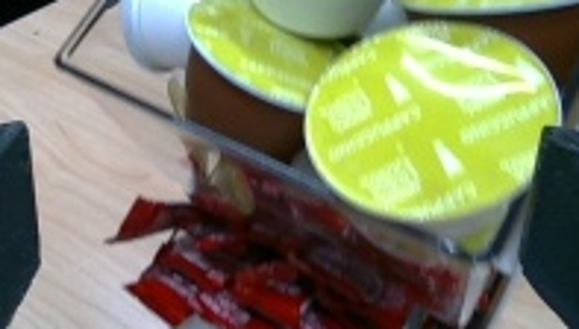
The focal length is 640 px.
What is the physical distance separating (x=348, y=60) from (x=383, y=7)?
0.085ft

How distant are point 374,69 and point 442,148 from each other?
2.7cm

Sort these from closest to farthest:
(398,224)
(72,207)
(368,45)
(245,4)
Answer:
(398,224)
(368,45)
(245,4)
(72,207)

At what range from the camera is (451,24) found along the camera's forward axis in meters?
0.154

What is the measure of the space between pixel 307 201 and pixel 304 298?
0.088m

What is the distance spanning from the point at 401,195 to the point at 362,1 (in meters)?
0.057

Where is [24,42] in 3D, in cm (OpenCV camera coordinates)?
(-23.5, -10.8, 54.3)

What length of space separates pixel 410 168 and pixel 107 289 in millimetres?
267

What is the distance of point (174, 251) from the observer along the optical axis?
0.851ft

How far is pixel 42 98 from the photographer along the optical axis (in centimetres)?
48.5

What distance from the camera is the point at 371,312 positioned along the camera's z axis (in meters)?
0.228

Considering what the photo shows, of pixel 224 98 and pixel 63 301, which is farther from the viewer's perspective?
pixel 63 301

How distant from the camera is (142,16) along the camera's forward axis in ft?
0.631

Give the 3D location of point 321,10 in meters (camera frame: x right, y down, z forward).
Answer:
(0.008, -0.040, 0.166)

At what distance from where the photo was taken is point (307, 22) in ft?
0.560

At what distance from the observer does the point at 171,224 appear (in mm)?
256

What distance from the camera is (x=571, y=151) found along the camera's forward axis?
89mm

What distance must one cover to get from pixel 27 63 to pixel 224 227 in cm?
35.4

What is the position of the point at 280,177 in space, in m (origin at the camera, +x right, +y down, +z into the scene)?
(-0.002, 0.003, 0.153)

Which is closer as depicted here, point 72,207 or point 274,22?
point 274,22

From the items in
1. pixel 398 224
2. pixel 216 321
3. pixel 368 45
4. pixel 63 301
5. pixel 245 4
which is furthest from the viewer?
pixel 63 301

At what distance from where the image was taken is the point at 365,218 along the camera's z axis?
0.141 metres

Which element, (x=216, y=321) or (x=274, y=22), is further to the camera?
(x=216, y=321)
